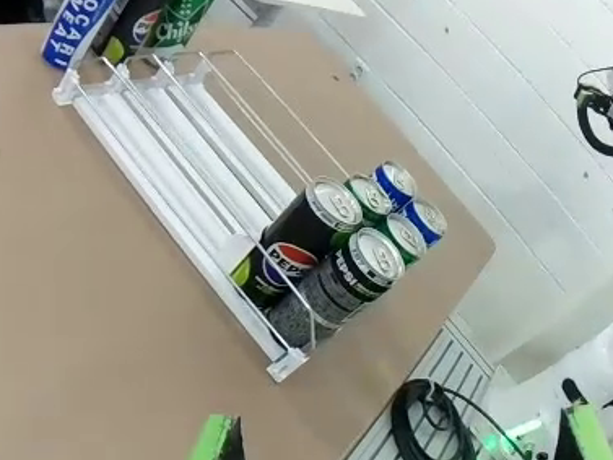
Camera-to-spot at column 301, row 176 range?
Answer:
786 mm
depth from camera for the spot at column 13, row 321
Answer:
398 mm
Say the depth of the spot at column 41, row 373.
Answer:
389 mm
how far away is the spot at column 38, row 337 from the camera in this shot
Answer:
405 mm
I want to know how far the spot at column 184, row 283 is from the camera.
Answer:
535 mm
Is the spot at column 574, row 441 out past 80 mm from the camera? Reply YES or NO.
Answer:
YES
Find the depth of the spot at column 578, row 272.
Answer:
1862 mm
